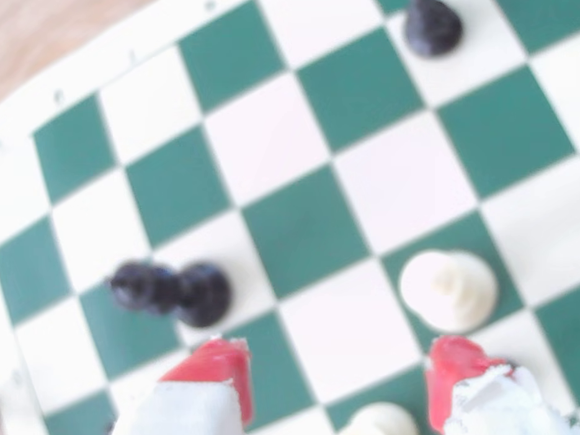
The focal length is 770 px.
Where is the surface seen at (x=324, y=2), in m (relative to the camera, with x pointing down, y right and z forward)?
(-0.079, 0.012, 0.272)

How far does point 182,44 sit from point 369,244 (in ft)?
0.356

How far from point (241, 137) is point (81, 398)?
0.117 metres

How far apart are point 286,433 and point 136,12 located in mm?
176

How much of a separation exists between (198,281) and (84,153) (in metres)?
0.080

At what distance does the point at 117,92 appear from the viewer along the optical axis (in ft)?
0.967

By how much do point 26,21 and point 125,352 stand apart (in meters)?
0.159

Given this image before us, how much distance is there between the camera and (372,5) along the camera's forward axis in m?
0.265

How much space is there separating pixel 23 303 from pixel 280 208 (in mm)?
118

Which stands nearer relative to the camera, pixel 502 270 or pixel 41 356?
pixel 502 270

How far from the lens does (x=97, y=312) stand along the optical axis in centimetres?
28.1

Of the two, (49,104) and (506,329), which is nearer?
(506,329)

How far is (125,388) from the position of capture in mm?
272

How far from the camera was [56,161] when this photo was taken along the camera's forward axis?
29.9 cm

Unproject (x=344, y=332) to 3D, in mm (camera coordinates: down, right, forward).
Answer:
(38, 18, 248)

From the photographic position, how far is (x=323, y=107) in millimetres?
264

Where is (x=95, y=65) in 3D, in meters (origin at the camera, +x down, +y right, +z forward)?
(-0.062, -0.081, 0.301)

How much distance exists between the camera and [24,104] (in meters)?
0.311

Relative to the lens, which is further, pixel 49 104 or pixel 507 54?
pixel 49 104

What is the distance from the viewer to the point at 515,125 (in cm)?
24.2

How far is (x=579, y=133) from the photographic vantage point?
0.234 m
